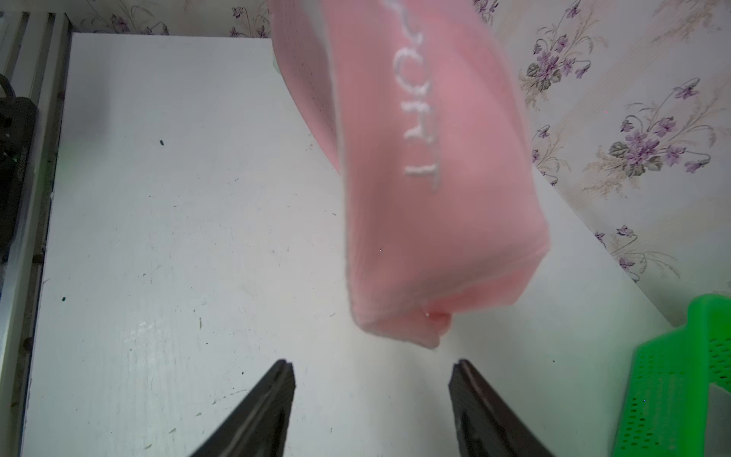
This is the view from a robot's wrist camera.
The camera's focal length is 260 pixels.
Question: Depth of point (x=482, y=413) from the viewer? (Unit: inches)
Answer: 2.7 inches

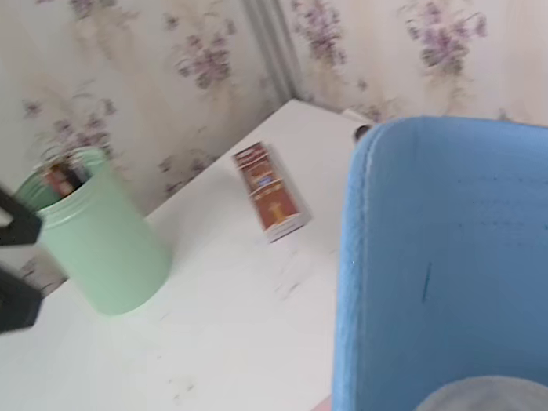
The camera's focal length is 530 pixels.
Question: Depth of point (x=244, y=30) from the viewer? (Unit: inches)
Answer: 33.5 inches

